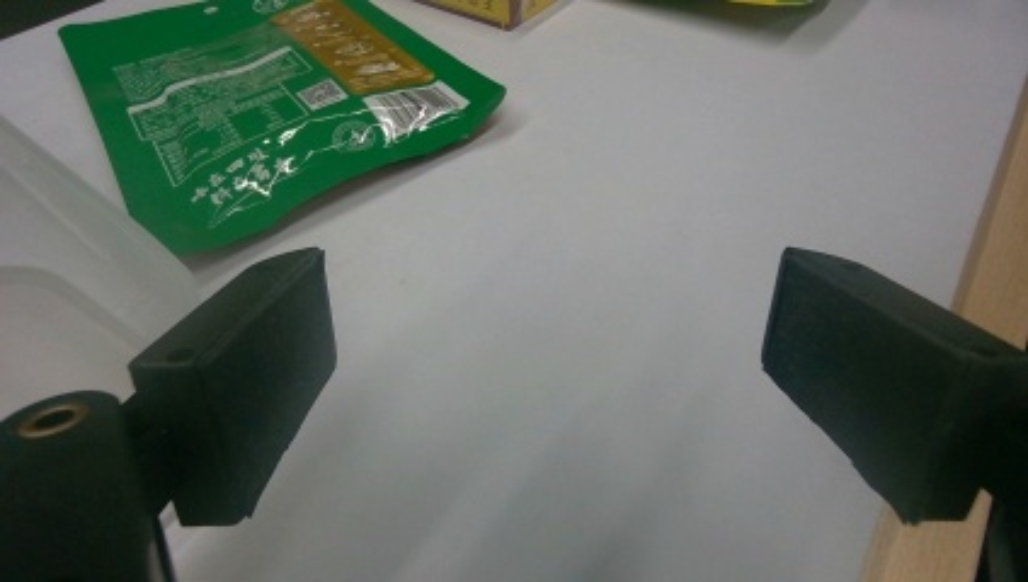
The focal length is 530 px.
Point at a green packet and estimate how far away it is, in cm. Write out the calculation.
Position in the image: (258, 98)
Edges: (108, 150), (410, 31)
Apparent size = sqrt((410 - 108)^2 + (150 - 31)^2) = 325 px
Physical size: about 15.7 cm
Depth = focal length * physical size / apparent size = 530 * 15.7 / 325 = 25.6 cm
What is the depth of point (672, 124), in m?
0.238
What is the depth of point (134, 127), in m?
0.243
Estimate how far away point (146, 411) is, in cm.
6.6
